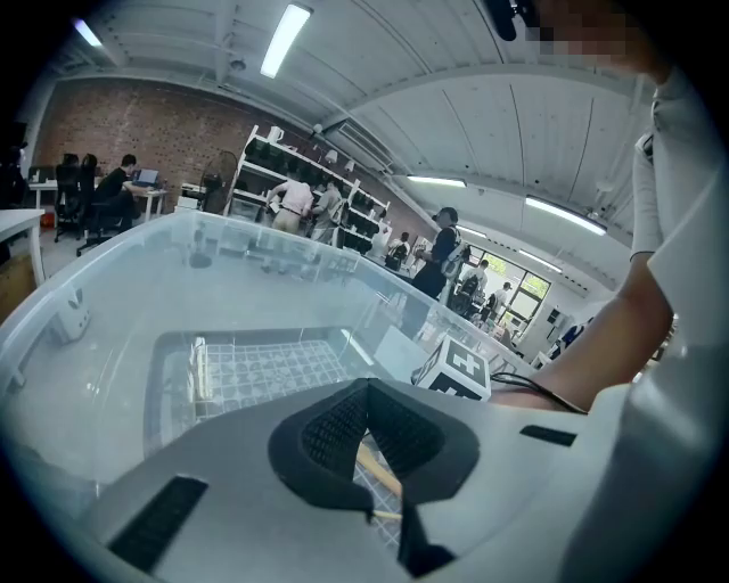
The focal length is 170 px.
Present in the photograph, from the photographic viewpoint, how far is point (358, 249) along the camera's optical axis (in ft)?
12.972

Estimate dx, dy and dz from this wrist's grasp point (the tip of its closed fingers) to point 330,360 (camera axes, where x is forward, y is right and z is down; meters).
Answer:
(0.359, -0.101, 0.141)

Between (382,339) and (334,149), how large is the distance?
4.000 metres

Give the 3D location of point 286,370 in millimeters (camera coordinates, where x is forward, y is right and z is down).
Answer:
(377, -187, 190)

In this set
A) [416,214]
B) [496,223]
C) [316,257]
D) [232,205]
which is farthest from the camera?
[416,214]

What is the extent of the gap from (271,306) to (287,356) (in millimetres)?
140

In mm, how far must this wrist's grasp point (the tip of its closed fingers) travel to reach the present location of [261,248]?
334

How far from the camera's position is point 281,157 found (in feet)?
6.983

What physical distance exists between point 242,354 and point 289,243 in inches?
11.39

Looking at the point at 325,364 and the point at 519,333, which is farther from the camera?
the point at 519,333

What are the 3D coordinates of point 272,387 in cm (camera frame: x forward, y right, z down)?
(32.2, -19.8, 20.8)

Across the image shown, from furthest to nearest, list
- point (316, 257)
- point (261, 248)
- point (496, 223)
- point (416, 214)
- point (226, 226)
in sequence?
1. point (416, 214)
2. point (496, 223)
3. point (316, 257)
4. point (261, 248)
5. point (226, 226)

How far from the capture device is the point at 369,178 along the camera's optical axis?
360.3 cm

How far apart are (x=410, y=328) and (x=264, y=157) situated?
3.068 m

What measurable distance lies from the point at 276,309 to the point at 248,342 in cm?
11.5

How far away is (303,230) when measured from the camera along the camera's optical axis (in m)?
2.900

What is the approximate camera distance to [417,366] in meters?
0.322

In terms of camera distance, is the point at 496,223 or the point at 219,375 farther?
the point at 496,223

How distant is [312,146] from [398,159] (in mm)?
1664

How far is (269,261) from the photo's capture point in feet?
1.114

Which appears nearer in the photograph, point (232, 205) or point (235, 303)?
point (235, 303)

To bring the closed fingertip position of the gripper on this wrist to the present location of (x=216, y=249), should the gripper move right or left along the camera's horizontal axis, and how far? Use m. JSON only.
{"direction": "left", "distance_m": 0.285}

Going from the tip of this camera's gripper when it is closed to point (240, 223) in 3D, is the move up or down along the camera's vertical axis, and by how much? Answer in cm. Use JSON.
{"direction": "up", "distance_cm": 18.5}

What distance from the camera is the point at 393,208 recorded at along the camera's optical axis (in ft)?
13.974

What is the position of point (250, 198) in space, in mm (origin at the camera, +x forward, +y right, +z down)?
(2261, -1818, -1513)

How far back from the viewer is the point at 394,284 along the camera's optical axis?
15.58 inches

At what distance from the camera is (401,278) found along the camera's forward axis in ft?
6.629
